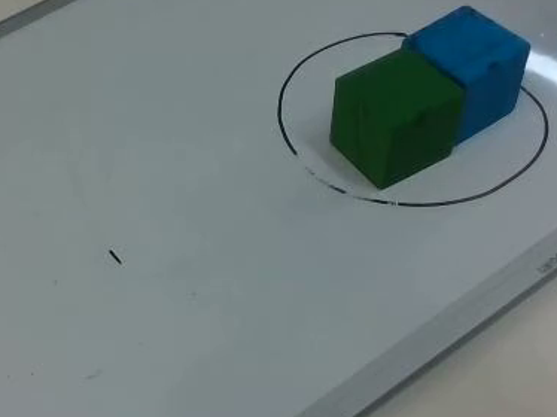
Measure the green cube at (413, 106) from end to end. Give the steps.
Actual size ≈ 7.5 cm
Endpoints: (335, 146), (457, 85)
Size in pixels = √((457 − 335)² + (146 − 85)²) = 136 px
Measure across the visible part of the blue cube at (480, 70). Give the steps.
Actual size ≈ 6.8 cm
Endpoints: (448, 13), (505, 115)
Size in pixels = √((505 − 448)² + (115 − 13)²) = 117 px
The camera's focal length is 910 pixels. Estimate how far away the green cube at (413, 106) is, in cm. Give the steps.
Distance from the camera = focal length × actual size / size in pixels = 910 × 7.5 / 136 = 50.2 cm
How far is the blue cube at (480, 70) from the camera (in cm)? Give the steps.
Distance from the camera = focal length × actual size / size in pixels = 910 × 6.8 / 117 = 52.9 cm
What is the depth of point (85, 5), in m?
0.67
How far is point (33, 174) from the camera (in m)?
0.56
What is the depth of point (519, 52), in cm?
50.5
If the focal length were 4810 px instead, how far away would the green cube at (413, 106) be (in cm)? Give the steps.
Distance from the camera = focal length × actual size / size in pixels = 4810 × 7.5 / 136 = 265.3 cm
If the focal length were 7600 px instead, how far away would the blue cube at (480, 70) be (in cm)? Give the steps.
Distance from the camera = focal length × actual size / size in pixels = 7600 × 6.8 / 117 = 441.7 cm
